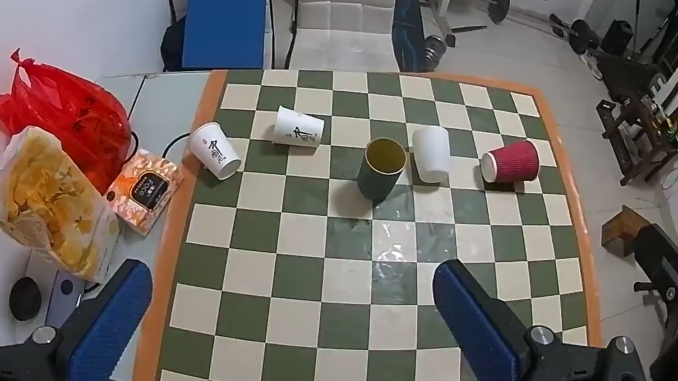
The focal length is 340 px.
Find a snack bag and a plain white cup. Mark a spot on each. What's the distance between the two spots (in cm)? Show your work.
Snack bag: pixel (52, 201), depth ≈ 39.9 cm
Plain white cup: pixel (432, 153), depth ≈ 59.9 cm
Difference in the image plane ≈ 60.2 cm
Depth difference = 59.9 − 39.9 = 20.0 cm
Straight-line distance = √(difference in the image plane² + depth difference²) = √(60.2² + 20.0²) = 63.4 cm
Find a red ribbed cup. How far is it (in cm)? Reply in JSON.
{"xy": [511, 161], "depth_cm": 58.1}
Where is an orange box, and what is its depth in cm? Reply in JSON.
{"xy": [145, 188], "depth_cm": 57.5}
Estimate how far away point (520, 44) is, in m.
2.104
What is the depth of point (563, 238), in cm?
55.4
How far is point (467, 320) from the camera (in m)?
0.085
